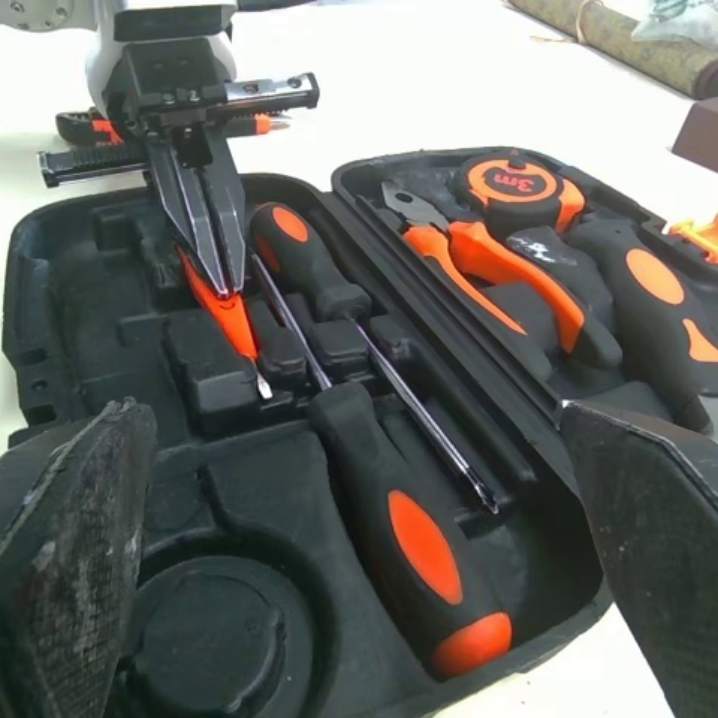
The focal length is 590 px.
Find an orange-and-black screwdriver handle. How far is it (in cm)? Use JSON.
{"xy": [448, 612], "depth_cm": 13.8}
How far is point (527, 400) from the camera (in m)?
0.19
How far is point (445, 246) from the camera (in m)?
0.26
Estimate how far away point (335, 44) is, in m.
0.61
